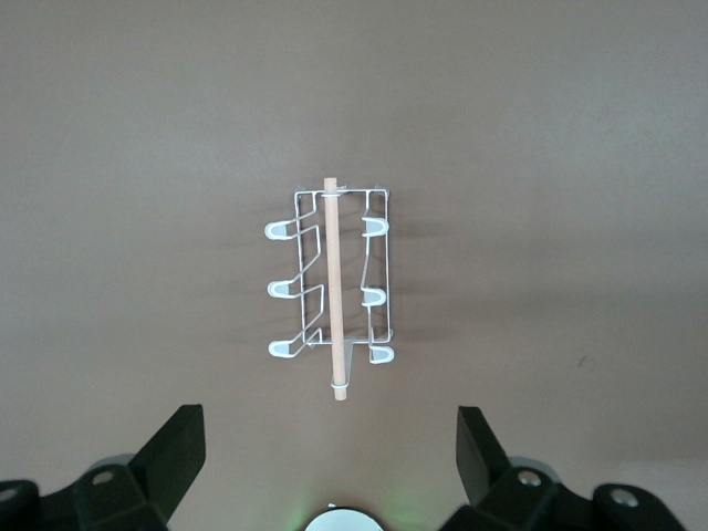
Straight-line range from the fingertips to the wooden rod: 32 centimeters.
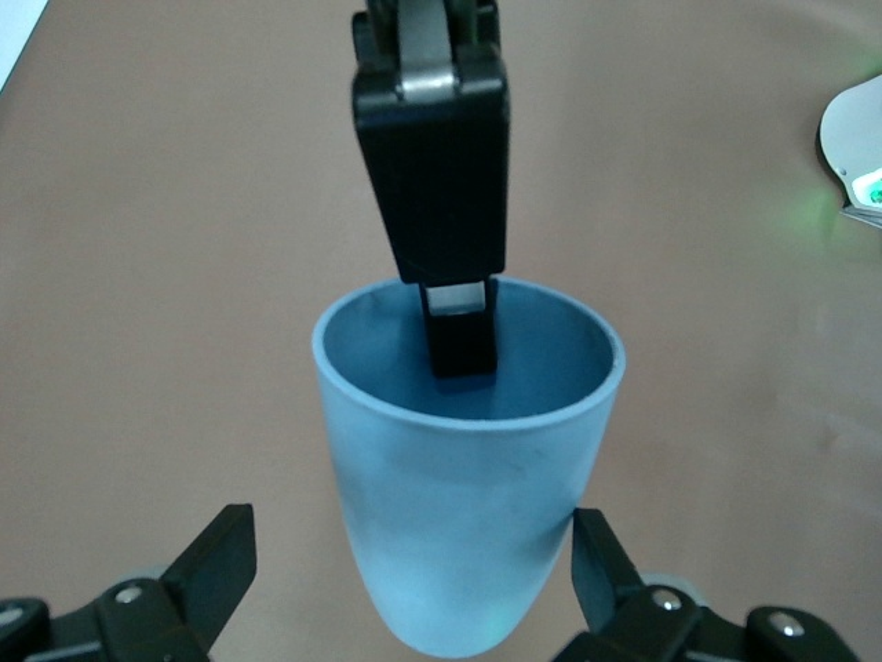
Straight-line range from the fingertips to the small plain light-blue tapered cup: 5 centimeters.
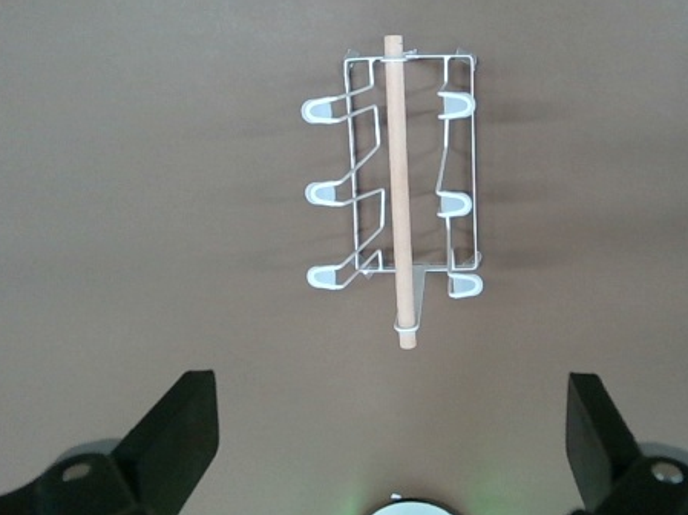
Straight-line range from the fingertips to the wooden rod: 32 centimeters.
